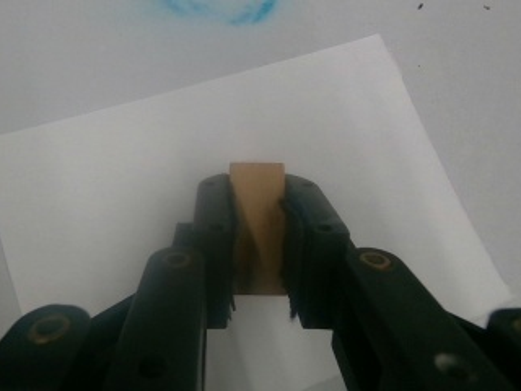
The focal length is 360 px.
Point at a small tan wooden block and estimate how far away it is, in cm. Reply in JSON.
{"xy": [256, 176], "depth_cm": 9.4}
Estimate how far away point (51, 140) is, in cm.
11.6
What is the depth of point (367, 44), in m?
0.135
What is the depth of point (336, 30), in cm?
13.5
